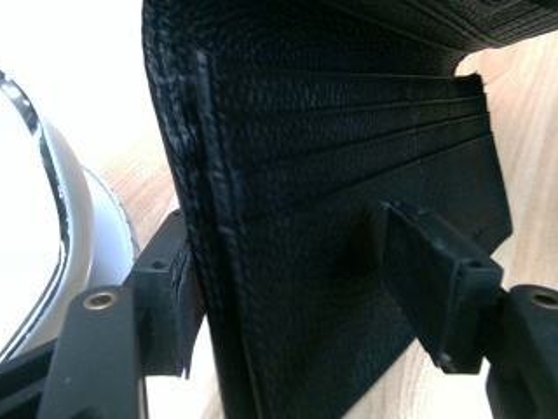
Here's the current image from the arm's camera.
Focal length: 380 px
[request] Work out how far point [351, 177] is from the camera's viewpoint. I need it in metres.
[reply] 0.107
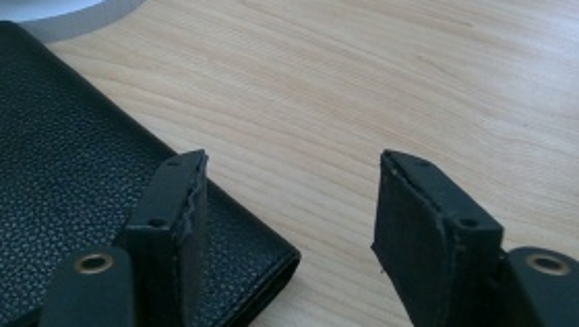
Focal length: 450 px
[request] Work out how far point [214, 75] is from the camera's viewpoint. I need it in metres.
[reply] 0.231
